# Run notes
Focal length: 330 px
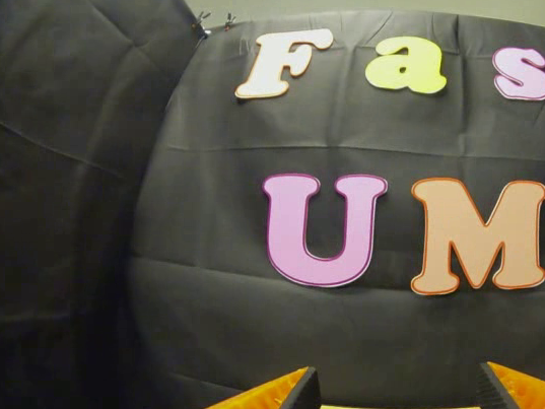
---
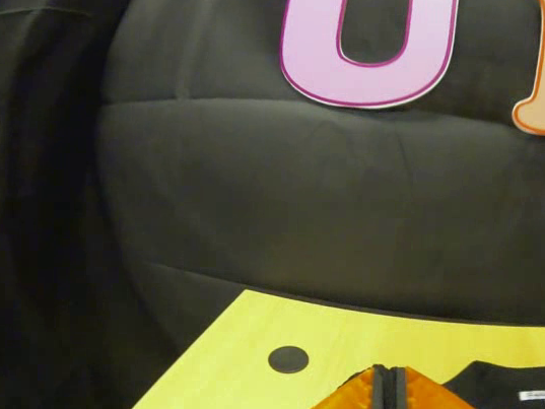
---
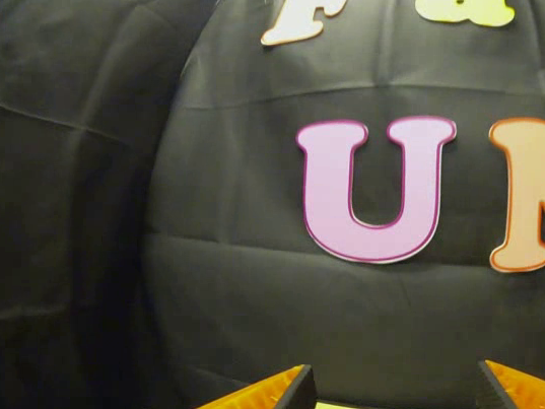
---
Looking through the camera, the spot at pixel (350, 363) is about 53 cm away.
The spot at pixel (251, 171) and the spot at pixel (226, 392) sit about 59 cm from each other.
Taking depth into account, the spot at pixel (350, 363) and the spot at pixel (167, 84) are 88 cm apart.
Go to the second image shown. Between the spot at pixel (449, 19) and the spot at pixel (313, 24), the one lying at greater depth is the spot at pixel (313, 24).
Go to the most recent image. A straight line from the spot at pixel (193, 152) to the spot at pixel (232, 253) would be 30 cm long.
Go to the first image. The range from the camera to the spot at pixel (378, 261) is 67 cm.
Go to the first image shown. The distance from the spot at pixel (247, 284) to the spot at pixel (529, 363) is 72 cm.
